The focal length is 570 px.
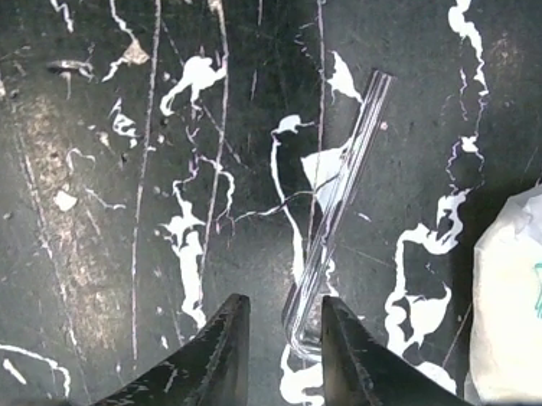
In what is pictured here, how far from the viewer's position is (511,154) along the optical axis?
6.96 inches

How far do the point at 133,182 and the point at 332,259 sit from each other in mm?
67

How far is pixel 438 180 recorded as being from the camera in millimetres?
178

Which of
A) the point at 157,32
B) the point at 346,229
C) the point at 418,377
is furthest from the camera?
the point at 346,229

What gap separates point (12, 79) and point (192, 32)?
52mm

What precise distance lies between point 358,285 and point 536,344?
59 millimetres

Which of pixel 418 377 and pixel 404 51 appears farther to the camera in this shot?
pixel 404 51

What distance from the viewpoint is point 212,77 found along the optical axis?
6.51 inches

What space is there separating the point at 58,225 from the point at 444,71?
12.6cm

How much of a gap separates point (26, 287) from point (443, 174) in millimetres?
137

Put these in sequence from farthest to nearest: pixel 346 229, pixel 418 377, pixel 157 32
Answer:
pixel 346 229 → pixel 157 32 → pixel 418 377

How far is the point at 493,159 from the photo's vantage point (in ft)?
0.581

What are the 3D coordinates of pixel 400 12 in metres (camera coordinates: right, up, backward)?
(0.037, 0.054, -0.163)

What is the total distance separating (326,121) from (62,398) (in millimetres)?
130

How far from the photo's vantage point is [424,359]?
0.198 metres

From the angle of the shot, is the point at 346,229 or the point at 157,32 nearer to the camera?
the point at 157,32

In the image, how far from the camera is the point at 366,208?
0.180 m

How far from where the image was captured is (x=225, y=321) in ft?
0.400

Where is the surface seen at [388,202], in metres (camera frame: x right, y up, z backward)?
(0.038, 0.000, -0.179)

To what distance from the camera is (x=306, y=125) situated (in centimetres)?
17.1

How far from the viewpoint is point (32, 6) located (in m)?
0.158

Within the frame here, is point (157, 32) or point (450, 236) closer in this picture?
point (157, 32)

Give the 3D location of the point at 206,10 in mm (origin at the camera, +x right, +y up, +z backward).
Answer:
(-18, 53, -160)
